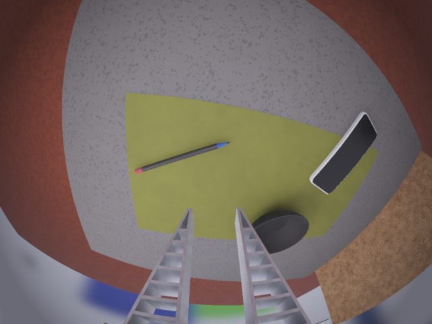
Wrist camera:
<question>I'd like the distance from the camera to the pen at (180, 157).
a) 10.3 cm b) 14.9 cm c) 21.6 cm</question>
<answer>c</answer>
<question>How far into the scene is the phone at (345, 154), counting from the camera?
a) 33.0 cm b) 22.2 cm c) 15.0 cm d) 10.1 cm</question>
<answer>b</answer>
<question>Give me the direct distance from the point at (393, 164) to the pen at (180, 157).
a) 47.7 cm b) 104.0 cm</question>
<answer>a</answer>
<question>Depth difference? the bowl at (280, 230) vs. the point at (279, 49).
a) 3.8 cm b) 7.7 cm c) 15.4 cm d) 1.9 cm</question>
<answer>c</answer>
